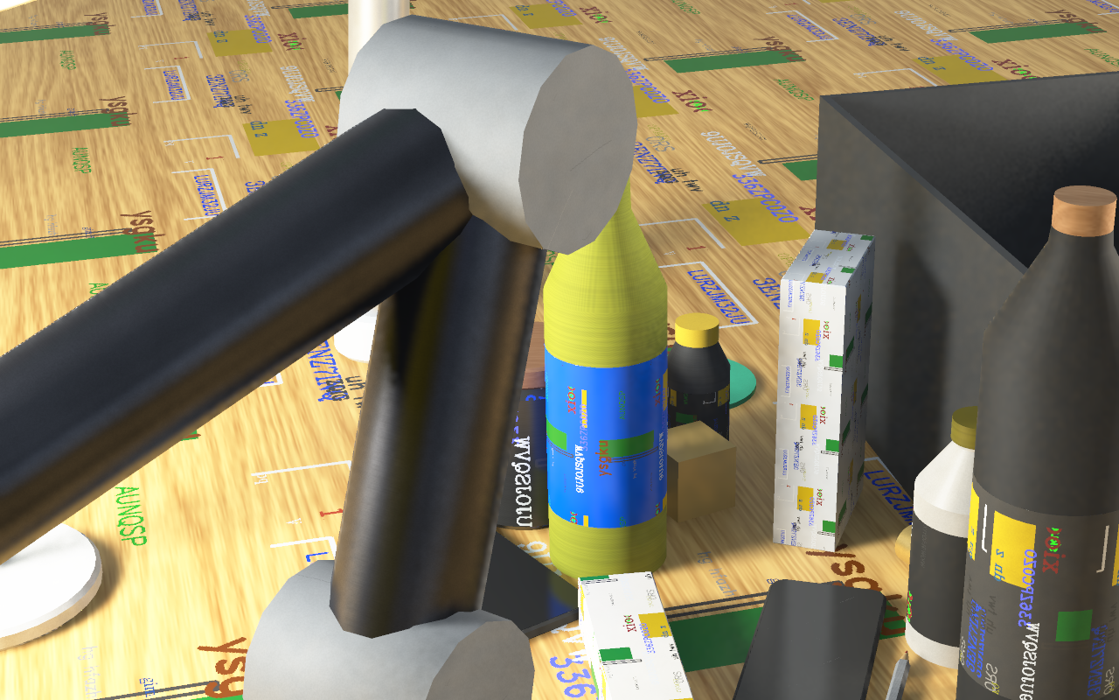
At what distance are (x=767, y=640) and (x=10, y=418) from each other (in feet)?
1.812

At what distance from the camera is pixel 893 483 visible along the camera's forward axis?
135.6 centimetres

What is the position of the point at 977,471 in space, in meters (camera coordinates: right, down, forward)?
(0.219, 0.063, 1.030)

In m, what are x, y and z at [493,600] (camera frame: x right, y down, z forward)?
(-0.041, 0.154, 1.211)

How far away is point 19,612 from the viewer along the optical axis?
1.198 meters

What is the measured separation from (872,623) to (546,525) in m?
0.236

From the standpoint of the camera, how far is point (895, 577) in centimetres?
124.3

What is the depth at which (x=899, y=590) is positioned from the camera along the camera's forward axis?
1229mm

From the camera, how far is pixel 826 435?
1240 mm

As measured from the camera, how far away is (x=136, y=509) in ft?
4.406

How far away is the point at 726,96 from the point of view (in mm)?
2183

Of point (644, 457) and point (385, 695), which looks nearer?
point (385, 695)

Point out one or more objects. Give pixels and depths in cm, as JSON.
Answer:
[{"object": "bottle", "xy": [698, 375], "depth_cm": 133.8}, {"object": "cube", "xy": [698, 472], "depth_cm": 130.4}]

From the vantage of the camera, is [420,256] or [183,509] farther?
[183,509]

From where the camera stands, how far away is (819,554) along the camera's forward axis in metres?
1.271

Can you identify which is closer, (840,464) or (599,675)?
(599,675)

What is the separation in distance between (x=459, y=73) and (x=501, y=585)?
0.490m

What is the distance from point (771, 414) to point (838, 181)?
0.179 metres
